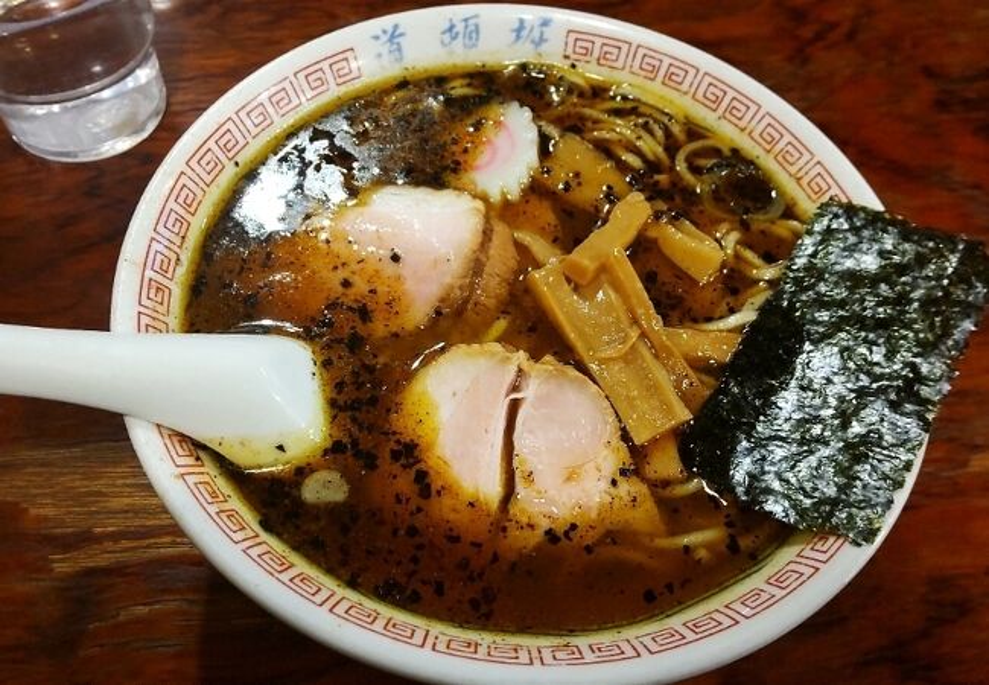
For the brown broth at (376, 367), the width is 0.146 m.
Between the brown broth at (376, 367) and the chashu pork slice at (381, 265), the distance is 0.033 m.
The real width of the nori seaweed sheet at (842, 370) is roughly 0.051 m.
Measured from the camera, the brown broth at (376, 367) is 0.336 m away.
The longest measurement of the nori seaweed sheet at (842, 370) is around 0.080 m.
